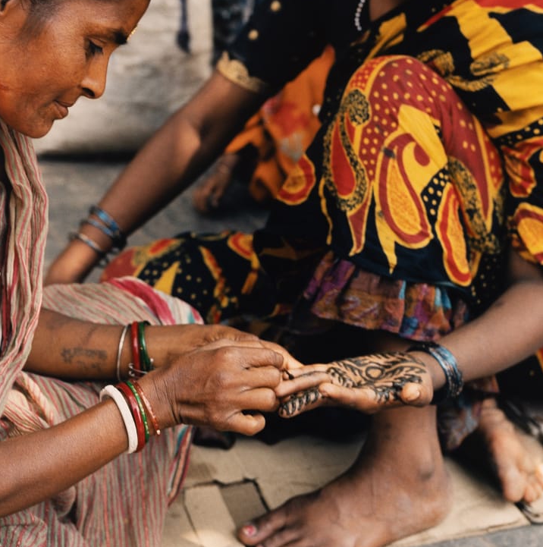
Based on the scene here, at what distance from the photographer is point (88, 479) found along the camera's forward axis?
2.07 m

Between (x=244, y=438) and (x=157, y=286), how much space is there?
43cm

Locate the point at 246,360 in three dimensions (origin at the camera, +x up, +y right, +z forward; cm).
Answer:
(-15, -4, 190)

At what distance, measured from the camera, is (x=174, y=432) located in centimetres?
221

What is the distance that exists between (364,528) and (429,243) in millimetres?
619

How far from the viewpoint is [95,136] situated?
3926 millimetres

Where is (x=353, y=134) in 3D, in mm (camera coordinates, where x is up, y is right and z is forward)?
(293, 173, 2295)

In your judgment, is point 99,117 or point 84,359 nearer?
point 84,359

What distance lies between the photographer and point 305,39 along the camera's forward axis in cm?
279

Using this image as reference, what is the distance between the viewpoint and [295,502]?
238 centimetres

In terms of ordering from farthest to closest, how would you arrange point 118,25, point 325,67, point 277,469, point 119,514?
point 325,67, point 277,469, point 119,514, point 118,25

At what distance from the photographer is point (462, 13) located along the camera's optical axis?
2364 mm

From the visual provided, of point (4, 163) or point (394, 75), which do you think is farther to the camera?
point (394, 75)

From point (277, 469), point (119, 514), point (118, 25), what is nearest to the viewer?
point (118, 25)

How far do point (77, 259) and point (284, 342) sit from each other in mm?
559

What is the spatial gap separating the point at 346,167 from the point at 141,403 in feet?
2.49

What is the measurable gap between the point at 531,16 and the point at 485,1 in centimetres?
10

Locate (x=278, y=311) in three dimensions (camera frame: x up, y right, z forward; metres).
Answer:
(-0.09, 0.02, 2.65)

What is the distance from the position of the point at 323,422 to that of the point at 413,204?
0.68 meters

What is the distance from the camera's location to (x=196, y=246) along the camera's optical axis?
278 cm

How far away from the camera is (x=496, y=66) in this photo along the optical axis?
232 cm

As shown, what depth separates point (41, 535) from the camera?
1.90 metres

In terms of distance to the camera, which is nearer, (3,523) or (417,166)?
(3,523)
